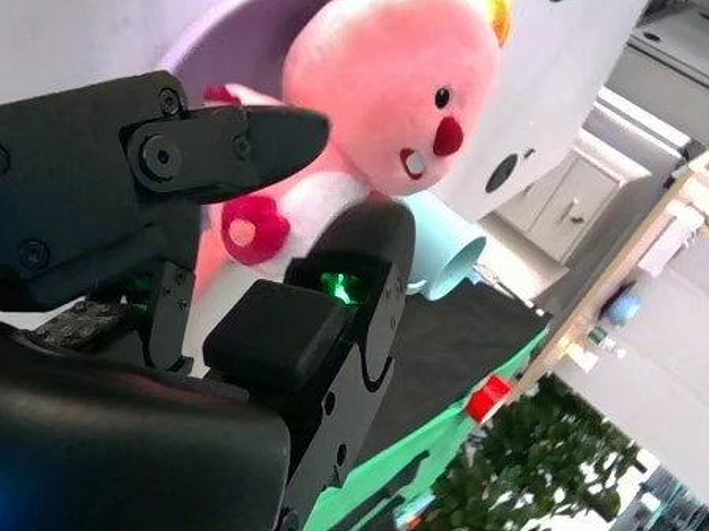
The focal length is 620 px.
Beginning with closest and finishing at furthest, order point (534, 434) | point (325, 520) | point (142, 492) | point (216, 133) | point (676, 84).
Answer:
point (142, 492) → point (216, 133) → point (325, 520) → point (676, 84) → point (534, 434)

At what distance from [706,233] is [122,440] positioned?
2.28 m

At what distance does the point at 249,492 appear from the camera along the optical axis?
3.06 inches

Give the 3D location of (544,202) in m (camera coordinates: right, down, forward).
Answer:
(0.621, -0.207, 2.102)

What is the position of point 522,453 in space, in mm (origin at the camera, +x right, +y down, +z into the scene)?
(942, 1061, 3562)

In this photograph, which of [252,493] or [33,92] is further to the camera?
[33,92]

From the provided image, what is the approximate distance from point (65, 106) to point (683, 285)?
2.37 meters

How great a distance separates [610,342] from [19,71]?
241.2cm

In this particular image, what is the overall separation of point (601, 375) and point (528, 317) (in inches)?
55.57

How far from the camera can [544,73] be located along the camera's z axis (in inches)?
27.57

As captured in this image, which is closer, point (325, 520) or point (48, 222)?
point (48, 222)

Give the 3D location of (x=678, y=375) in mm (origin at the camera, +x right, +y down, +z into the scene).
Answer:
(1143, 392, 2271)

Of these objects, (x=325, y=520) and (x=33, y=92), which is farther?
(x=325, y=520)

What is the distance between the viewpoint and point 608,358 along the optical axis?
240.2 centimetres

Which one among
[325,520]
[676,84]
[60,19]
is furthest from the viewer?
[676,84]

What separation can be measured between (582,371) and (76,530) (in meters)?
2.63

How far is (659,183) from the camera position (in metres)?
2.00

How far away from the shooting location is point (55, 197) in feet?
0.26

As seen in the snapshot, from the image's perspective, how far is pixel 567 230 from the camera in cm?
207.6

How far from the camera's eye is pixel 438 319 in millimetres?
1155

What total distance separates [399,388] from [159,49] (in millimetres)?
820

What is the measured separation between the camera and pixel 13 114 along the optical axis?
0.242 feet

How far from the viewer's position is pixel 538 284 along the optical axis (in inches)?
81.52
